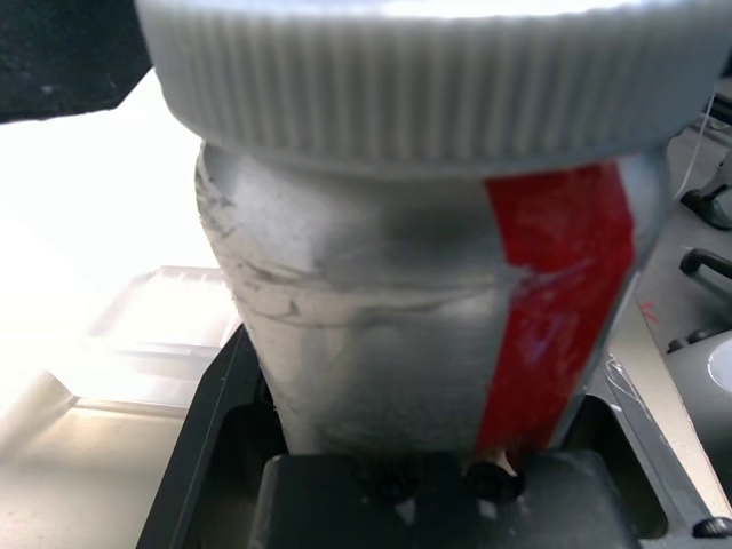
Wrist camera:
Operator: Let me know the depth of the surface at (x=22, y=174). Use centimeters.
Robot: roughly 32.8cm
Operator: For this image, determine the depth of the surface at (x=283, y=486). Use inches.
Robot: roughly 2.4in
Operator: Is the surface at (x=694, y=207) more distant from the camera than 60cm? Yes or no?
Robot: yes
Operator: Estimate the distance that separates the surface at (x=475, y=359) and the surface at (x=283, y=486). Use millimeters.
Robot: roughly 31mm
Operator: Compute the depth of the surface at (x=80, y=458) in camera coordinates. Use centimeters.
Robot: roughly 18.0cm
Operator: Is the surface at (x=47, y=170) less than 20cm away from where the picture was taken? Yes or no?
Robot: no
